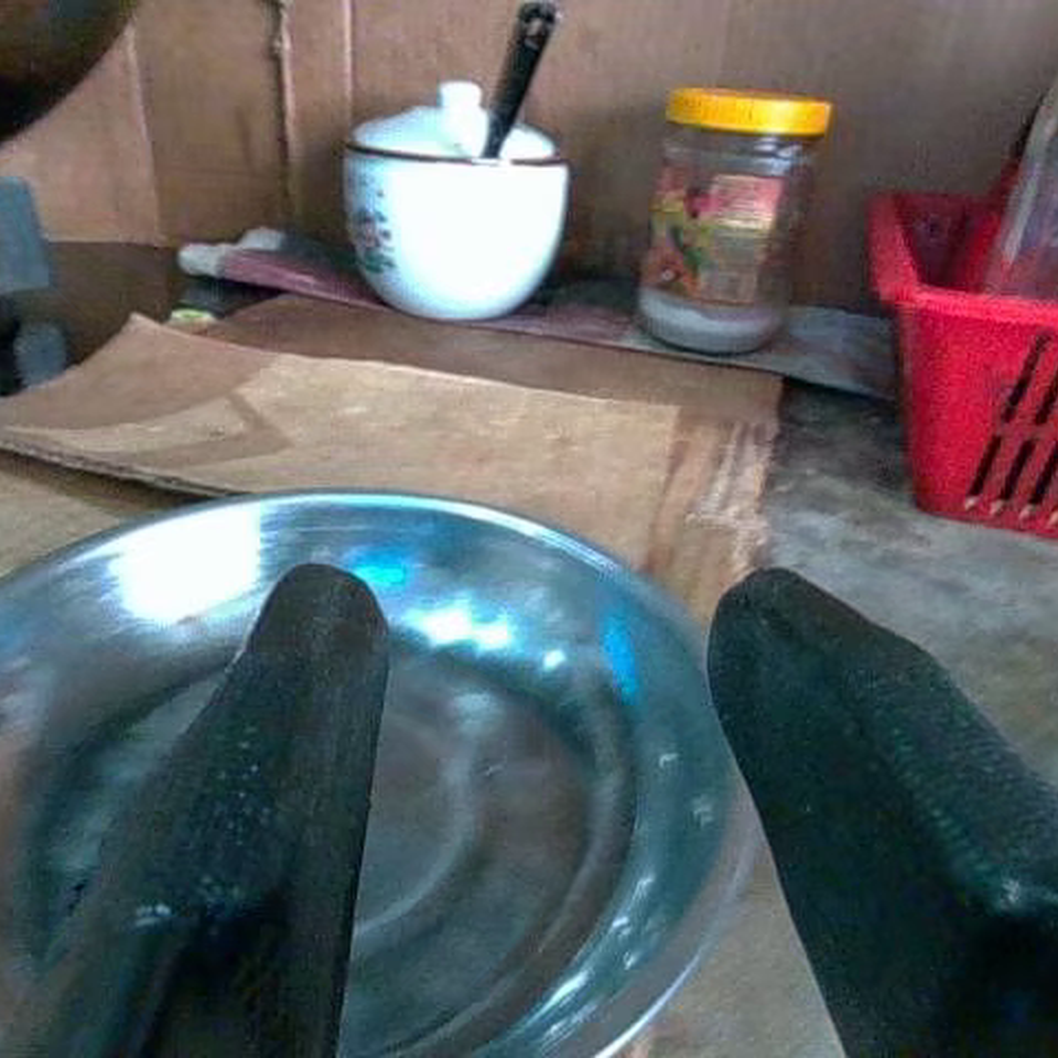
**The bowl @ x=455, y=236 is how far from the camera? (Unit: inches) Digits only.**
17.3

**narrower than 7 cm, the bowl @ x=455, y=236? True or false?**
false

